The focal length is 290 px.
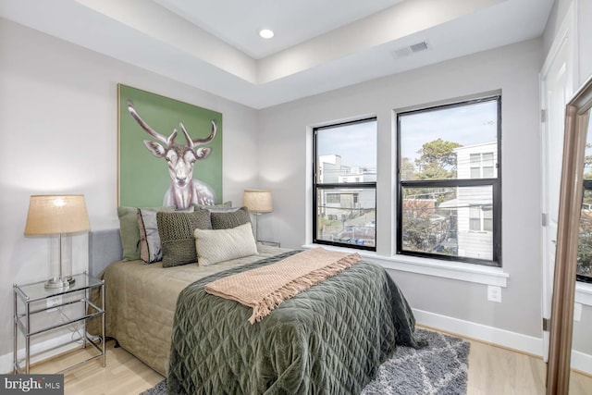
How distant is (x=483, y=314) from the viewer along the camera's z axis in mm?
2422

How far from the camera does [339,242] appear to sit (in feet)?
11.3

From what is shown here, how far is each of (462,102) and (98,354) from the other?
3.68 meters

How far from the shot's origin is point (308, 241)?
141 inches

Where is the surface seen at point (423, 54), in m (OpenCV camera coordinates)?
(1.09, -1.23, 2.47)

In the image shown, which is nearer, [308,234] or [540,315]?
[540,315]

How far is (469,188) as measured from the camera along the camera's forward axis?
8.52 ft

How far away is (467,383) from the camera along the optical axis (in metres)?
1.85

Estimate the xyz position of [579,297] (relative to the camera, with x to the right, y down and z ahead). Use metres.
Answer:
(1.26, 0.45, 1.28)

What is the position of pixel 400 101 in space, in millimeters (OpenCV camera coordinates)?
(1037, -950, 2844)

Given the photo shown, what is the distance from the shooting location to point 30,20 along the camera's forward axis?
2.02 m

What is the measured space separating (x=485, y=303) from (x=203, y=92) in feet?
11.4

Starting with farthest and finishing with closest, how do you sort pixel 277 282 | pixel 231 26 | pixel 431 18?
pixel 231 26, pixel 431 18, pixel 277 282

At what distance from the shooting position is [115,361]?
2111 mm

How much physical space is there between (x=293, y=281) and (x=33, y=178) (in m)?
2.06

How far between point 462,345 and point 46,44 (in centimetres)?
398

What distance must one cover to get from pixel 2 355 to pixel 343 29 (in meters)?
3.59

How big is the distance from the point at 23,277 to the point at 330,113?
3105 millimetres

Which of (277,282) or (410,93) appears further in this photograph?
(410,93)

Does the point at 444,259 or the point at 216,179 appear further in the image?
the point at 216,179

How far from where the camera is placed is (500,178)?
242 cm

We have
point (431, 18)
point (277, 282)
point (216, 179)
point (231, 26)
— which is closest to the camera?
point (277, 282)

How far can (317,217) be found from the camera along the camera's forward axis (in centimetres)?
366
